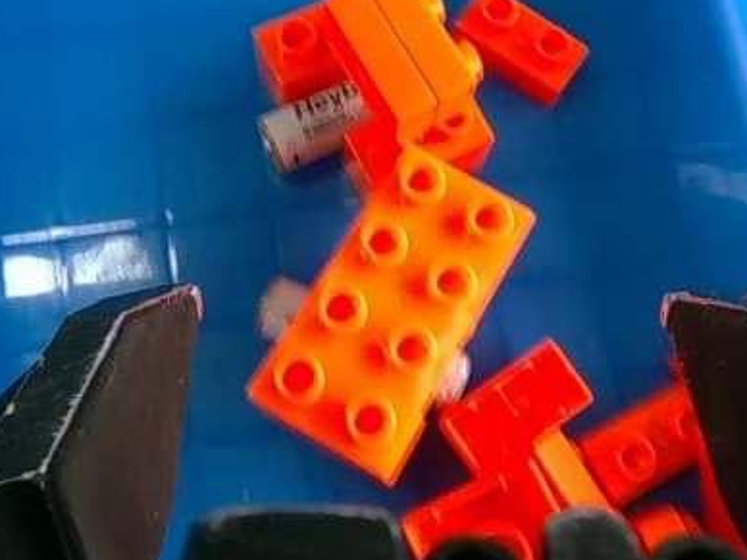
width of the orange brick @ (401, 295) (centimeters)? 3.0
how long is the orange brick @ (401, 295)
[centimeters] 6.1
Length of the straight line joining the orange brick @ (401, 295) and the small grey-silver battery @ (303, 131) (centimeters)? 5.2
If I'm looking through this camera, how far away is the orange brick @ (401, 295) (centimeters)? 14.7
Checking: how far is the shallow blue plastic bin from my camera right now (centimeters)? 18.4
